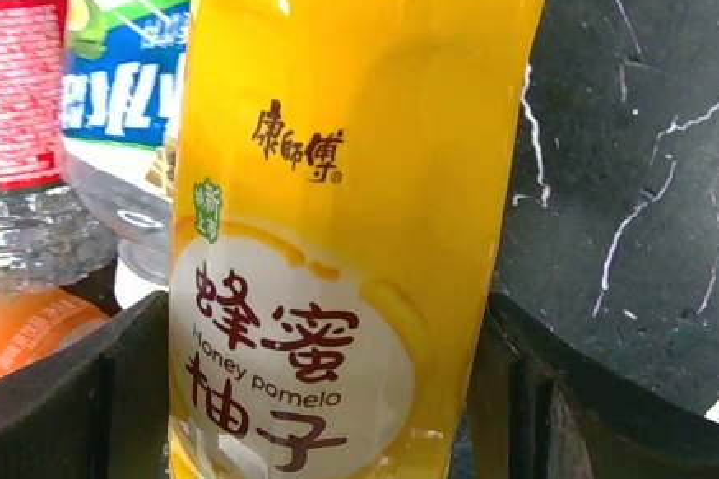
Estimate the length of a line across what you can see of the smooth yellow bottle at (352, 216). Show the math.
Actual size ≈ 5.0 cm
Opposite edges: (175, 198), (501, 231)
Apparent size = sqrt((501 - 175)^2 + (231 - 198)^2) = 328 px
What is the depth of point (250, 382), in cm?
11.1
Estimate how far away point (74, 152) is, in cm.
17.7
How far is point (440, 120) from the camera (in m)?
0.09
